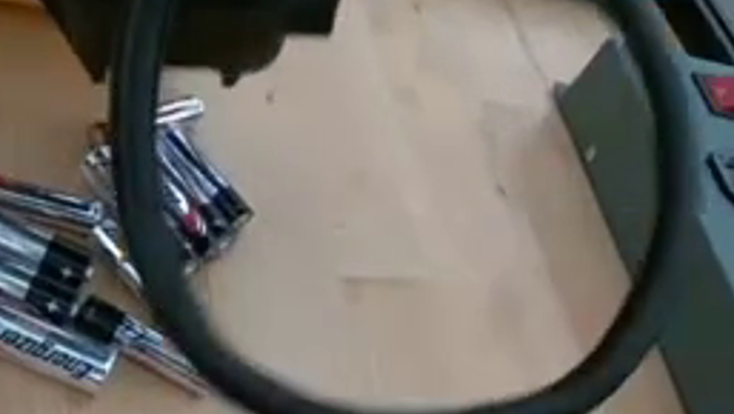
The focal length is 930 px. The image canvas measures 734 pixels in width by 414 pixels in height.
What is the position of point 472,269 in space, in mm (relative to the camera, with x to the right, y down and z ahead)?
(38, 24, 345)

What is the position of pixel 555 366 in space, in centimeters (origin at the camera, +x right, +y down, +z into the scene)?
(6.6, 5.7, 33.0)

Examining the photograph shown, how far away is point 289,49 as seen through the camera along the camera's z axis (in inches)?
15.02

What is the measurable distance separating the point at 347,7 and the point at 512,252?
13.6 cm

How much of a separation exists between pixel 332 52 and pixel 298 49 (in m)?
0.02

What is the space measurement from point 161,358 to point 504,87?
23.3cm

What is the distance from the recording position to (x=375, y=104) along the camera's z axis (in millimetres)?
384

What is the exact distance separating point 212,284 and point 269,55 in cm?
10.4

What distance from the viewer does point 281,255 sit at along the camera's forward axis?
12.10 inches

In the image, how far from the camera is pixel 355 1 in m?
0.43

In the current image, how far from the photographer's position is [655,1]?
0.55 m

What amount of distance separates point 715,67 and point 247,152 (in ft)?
0.73

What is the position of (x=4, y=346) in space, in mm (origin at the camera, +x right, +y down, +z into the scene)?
(-96, 37, 235)

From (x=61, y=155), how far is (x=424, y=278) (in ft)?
0.43

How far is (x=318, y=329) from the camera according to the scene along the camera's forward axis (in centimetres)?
29.4

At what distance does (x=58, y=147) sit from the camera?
296mm

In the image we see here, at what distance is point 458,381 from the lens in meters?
0.31

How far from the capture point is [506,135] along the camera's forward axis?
1.339 feet
